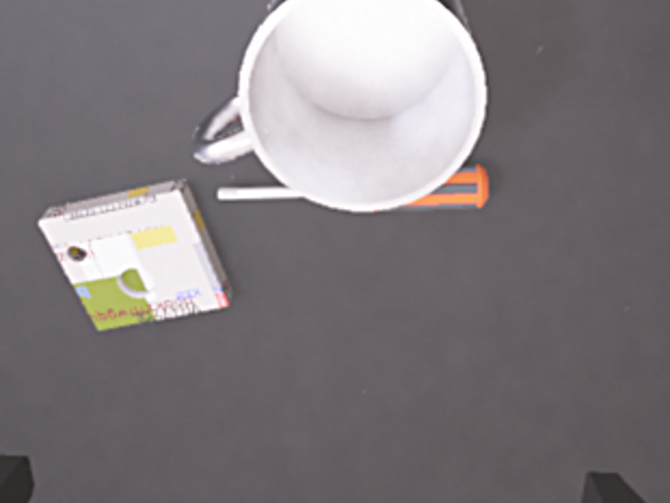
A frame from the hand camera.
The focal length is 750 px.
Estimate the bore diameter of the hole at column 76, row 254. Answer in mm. 11 mm.
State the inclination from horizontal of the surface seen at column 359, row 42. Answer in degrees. 0°.
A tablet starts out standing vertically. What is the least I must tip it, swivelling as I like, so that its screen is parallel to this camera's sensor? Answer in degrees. 57°.
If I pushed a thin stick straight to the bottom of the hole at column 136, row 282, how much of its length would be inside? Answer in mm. 6 mm.
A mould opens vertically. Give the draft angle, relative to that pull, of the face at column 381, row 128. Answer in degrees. 1°.
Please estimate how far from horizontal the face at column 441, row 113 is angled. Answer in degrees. 90°.
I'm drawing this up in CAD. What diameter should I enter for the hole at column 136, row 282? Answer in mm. 20 mm.
